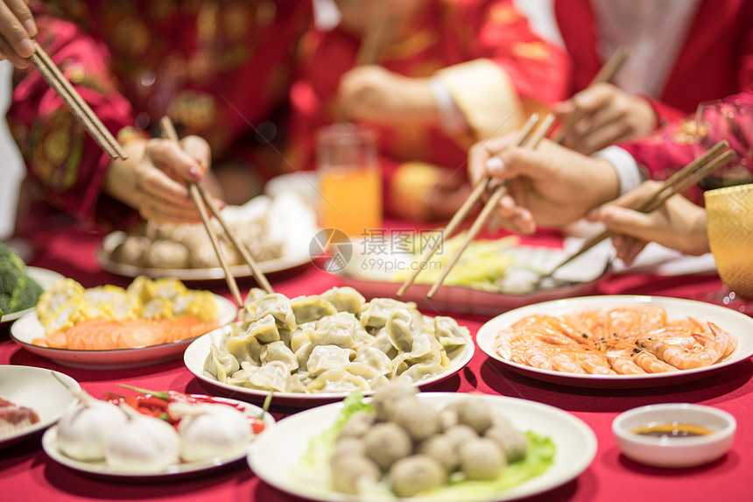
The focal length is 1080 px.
Question: wondering how long the white ceramic plate at pixel (518, 413) is
Answer: 248 mm.

Question: Next: overall length of the plate of dumplings at pixel (327, 347).
Answer: 248 mm.

Question: dist the plate of dumplings at pixel (327, 347) to the white ceramic plate at pixel (518, 413)?
Answer: 188 mm.

Question: How far is the shrimp platter at pixel (614, 341) from where the picture was taken?
Answer: 971 mm.

Question: Give me the depth of the plate of dumplings at pixel (327, 347).
Answer: 914 mm.

